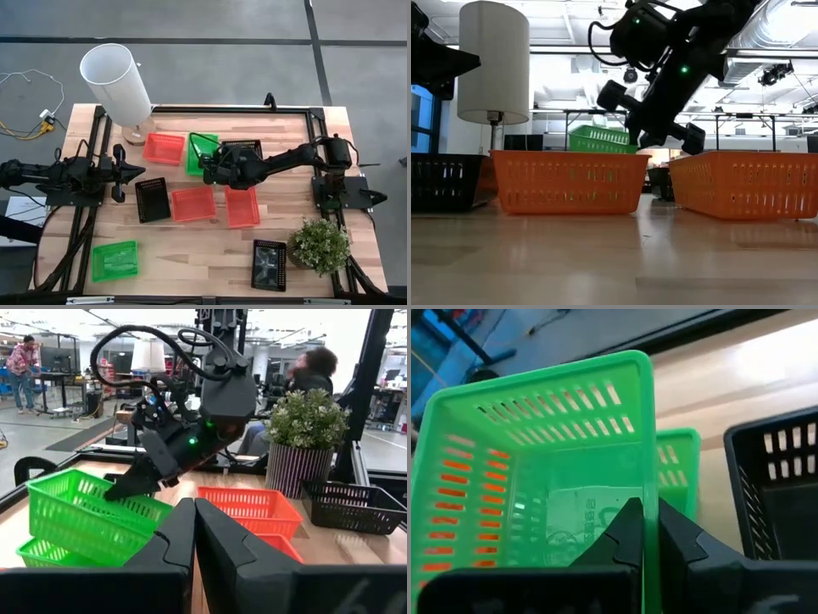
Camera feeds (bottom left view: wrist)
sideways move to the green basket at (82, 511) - 10 centimeters left
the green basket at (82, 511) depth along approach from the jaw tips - 14 centimeters
